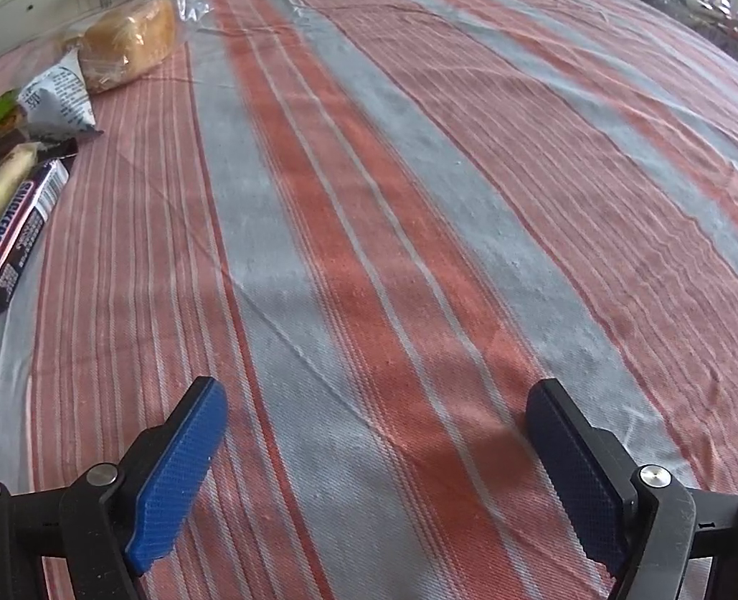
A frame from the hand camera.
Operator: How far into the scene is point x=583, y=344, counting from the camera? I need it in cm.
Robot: ~13.0 centimeters.
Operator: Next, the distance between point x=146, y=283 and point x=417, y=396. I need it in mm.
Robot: ~103 millimeters.
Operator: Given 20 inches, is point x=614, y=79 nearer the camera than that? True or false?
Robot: True.
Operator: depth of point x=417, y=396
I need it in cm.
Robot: ~12.3 centimeters.
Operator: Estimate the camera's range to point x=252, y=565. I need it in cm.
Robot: ~9.6 centimeters.
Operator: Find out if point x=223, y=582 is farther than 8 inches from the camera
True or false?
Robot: False.
